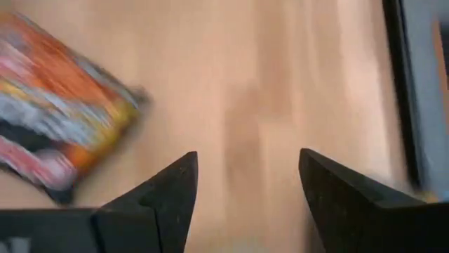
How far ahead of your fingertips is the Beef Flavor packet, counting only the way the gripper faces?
Close to 7.6cm.

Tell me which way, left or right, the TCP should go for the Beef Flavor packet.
The answer is left.

